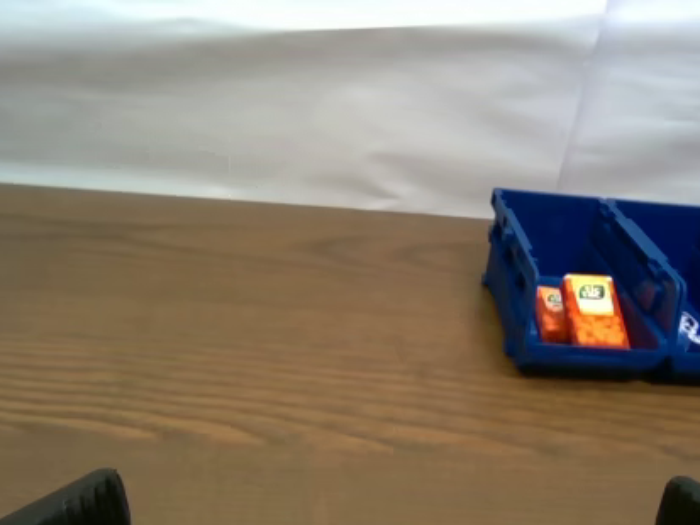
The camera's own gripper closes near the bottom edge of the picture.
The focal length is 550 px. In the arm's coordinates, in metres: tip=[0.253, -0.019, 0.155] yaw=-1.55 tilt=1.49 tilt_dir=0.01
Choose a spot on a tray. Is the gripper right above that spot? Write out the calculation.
Tray: at (512, 280)
Where the gripper would land: below the image
Gap right in the image ≈ 0.089 m
Gap up in the image ≈ 0.293 m
Image right, in the arm's axes = (cos(yaw), sin(yaw)) = (cos(-1.55), sin(-1.55)) = (0.021, -1.000)
Image up, in the arm's axes = (-sin(yaw), cos(yaw)) = (1.000, 0.021)
Move = gap right * image right + gap up * image up = 0.089 * (0.021, -1.000) + 0.293 * (1.000, 0.021) = (0.295, -0.083) m
New position = tip + move = (0.253, -0.019) + (0.295, -0.083) = (0.548, -0.102) m
Distance to move = sqrt(0.295^2 + (-0.083)^2) = 0.306 m
Lined up (within 0.02 m)? 0.306 >= 0.02, so no
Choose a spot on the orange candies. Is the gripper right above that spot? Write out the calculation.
Orange candies: at (583, 314)
Where the gripper would land: below the image
Gap right in the image ≈ 0.139 m
Gap up in the image ≈ 0.271 m
Image right, in the arm's axes = (cos(yaw), sin(yaw)) = (cos(-1.55), sin(-1.55)) = (0.021, -1.000)
Image up, in the arm's axes = (-sin(yaw), cos(yaw)) = (1.000, 0.021)
Move = gap right * image right + gap up * image up = 0.139 * (0.021, -1.000) + 0.271 * (1.000, 0.021) = (0.274, -0.133) m
New position = tip + move = (0.253, -0.019) + (0.274, -0.133) = (0.527, -0.152) m
Distance to move = sqrt(0.274^2 + (-0.133)^2) = 0.305 m
Lined up (within 0.02 m)? 0.305 >= 0.02, so no
